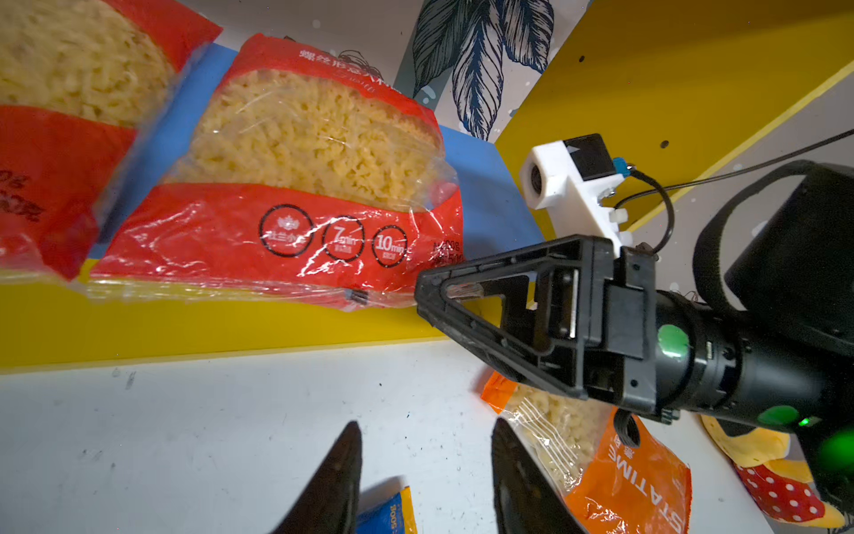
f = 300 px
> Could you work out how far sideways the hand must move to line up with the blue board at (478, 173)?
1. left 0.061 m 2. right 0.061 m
2
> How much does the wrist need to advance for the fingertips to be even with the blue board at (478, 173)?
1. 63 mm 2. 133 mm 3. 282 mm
3
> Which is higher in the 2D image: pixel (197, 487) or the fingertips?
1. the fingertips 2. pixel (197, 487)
1
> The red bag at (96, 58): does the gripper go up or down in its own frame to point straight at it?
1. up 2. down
1
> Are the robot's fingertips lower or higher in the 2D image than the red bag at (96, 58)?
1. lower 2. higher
1
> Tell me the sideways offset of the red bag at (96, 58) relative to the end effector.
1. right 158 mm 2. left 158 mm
2
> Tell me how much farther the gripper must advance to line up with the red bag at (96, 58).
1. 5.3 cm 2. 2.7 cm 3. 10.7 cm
3
